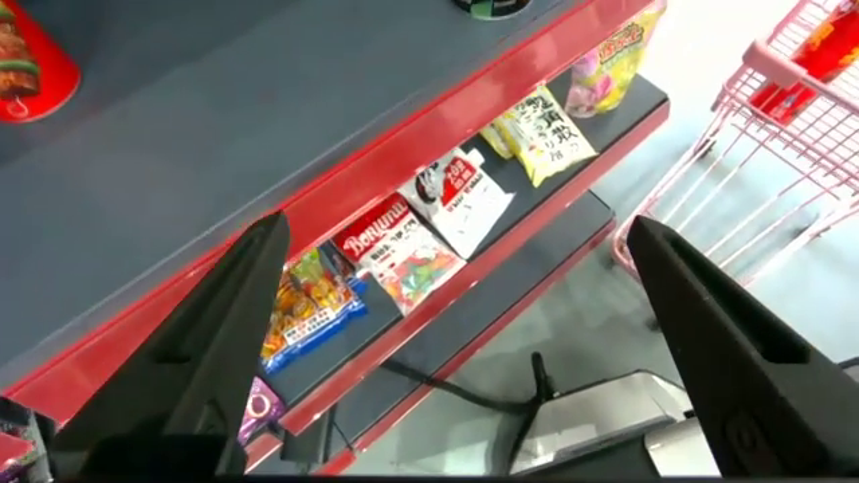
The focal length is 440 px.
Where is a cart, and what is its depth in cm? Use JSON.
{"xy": [726, 226], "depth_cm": 124.2}
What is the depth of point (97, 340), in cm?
24.9
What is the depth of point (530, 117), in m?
0.77
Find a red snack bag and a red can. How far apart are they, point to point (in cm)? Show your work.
Red snack bag: at (385, 242), depth ≈ 67.1 cm
Red can: at (40, 74), depth ≈ 29.6 cm
Difference in the image plane ≈ 22.4 cm
Depth difference = 67.1 − 29.6 = 37.5 cm
Straight-line distance = √(difference in the image plane² + depth difference²) = √(22.4² + 37.5²) = 43.7 cm
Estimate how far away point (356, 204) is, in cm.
31.0
